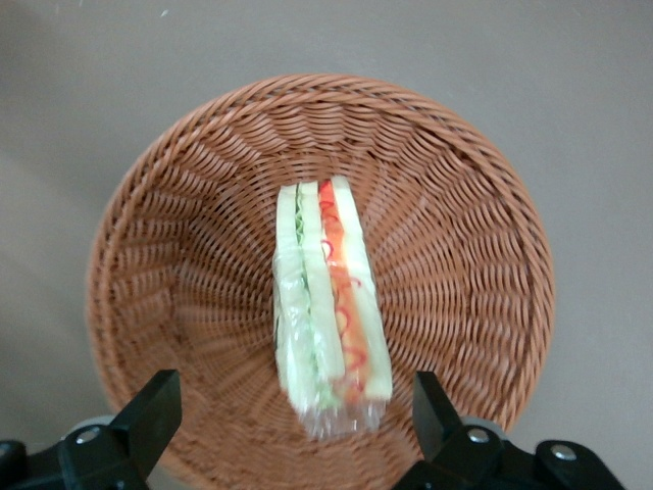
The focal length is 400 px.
> Nearer to camera: the triangular pale-bread sandwich, or the surface at (203, 407)?
the triangular pale-bread sandwich
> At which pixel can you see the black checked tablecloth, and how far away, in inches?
I don't see the black checked tablecloth anywhere in the frame.
> Can you tell how far the surface at (170, 350) is from the camera?
11.1 inches
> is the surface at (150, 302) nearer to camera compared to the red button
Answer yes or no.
I can't spot any red button.
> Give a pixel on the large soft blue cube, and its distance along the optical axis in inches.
I can't answer that: there isn't a large soft blue cube in the photo.
